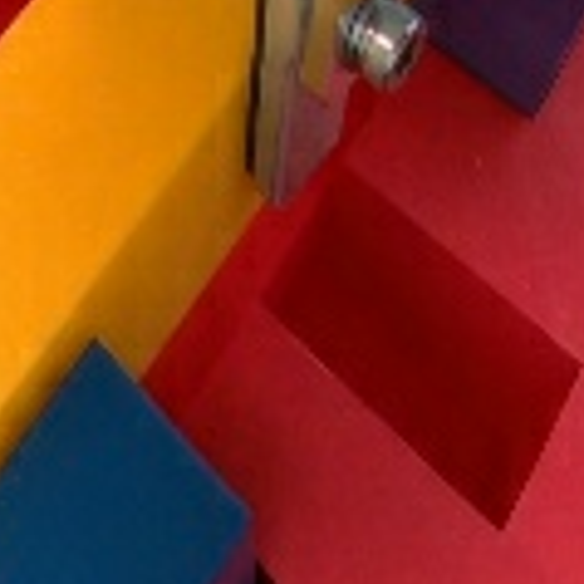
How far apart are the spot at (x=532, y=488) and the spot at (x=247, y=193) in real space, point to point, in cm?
About 7.4cm
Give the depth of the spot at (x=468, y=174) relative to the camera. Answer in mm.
About 188mm
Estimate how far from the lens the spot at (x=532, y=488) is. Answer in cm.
About 16.8cm
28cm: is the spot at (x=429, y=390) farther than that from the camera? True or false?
False
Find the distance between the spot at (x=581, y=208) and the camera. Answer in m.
About 0.187m
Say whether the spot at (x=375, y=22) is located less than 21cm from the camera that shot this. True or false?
True
